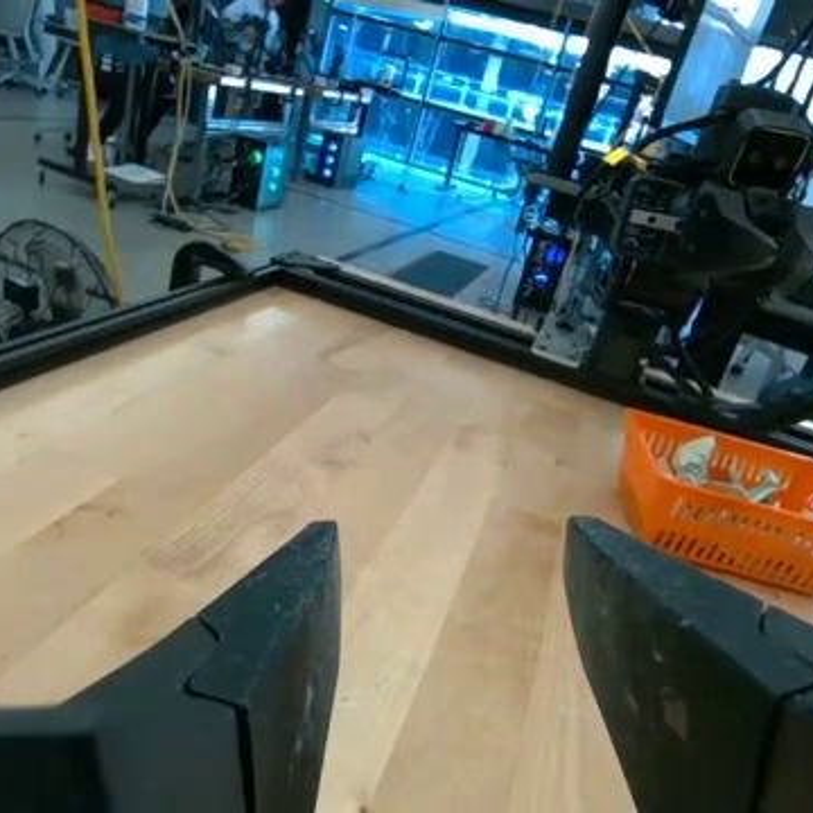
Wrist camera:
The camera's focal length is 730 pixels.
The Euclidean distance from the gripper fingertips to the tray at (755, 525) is 15.7 in.
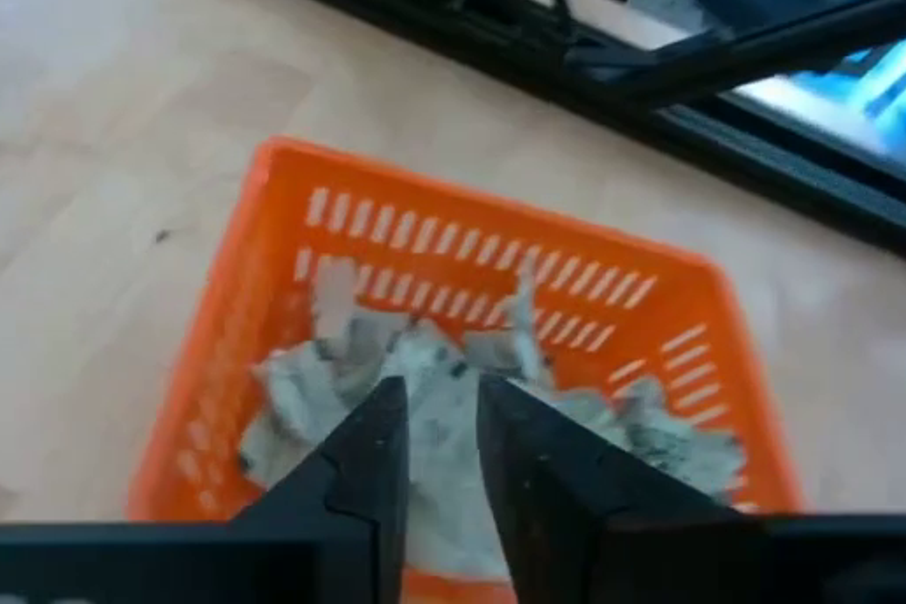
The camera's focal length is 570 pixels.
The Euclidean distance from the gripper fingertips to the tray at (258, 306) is 2.9 in.
